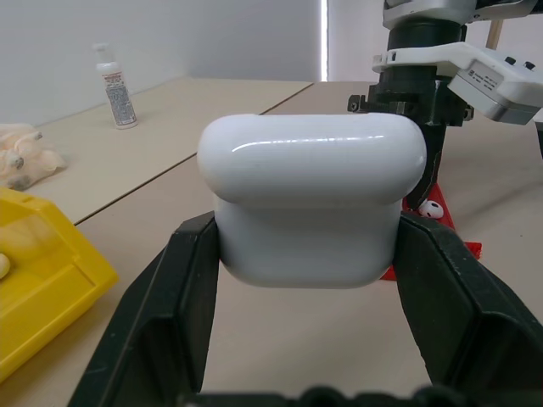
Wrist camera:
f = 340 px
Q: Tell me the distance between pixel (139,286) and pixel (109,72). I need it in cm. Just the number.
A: 55.7
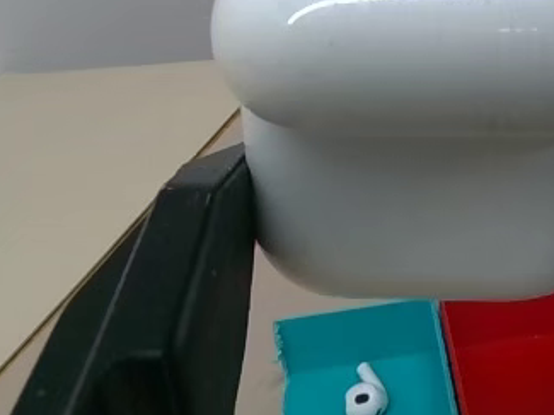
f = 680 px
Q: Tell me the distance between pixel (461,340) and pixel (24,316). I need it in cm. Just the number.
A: 24.2
